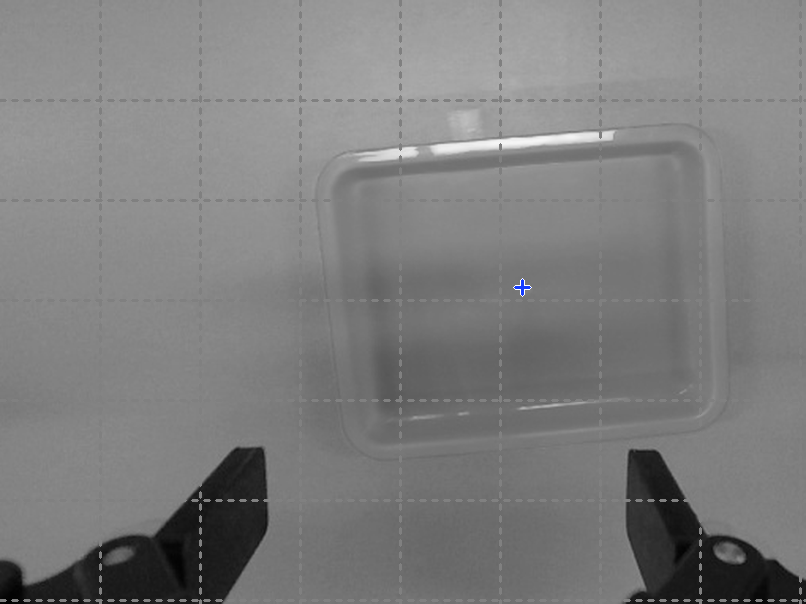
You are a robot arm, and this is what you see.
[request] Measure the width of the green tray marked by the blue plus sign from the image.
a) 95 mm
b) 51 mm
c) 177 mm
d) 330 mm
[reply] d)
